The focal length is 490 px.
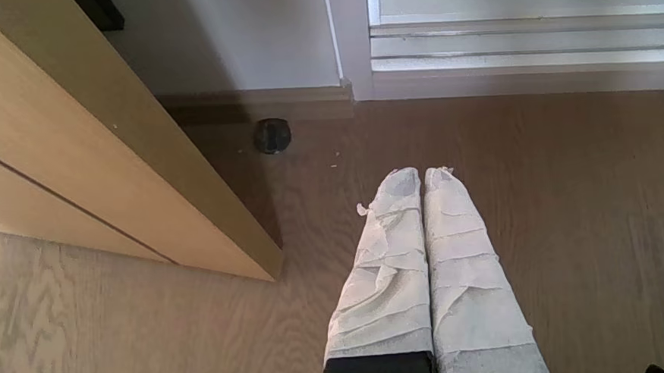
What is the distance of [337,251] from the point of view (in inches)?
29.83

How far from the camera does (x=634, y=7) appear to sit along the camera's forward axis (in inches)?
30.85

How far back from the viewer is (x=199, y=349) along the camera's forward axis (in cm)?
71.8

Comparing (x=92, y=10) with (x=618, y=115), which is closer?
(x=92, y=10)

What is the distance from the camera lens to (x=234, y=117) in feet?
2.777

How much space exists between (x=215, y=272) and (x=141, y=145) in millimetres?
439

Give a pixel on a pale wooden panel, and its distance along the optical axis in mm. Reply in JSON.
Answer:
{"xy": [33, 157], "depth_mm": 388}

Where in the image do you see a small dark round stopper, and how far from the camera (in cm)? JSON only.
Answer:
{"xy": [273, 135], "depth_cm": 83.4}

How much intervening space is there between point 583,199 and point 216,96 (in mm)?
600

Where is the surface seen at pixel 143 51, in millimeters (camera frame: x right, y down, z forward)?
(-258, -185, 711)

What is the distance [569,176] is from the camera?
0.762m

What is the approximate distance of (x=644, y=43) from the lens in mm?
758

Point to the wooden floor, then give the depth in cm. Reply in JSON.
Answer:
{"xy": [640, 233], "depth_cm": 71.4}

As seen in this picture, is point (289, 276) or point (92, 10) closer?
point (92, 10)

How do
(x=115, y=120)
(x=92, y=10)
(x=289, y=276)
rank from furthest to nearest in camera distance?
(x=289, y=276) > (x=92, y=10) > (x=115, y=120)

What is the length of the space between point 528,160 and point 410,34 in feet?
0.916

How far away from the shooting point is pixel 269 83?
2.549ft

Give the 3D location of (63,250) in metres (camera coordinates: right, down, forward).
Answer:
(-0.417, 0.101, 0.799)

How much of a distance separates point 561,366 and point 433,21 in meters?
0.566

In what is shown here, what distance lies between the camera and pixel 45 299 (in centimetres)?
77.8
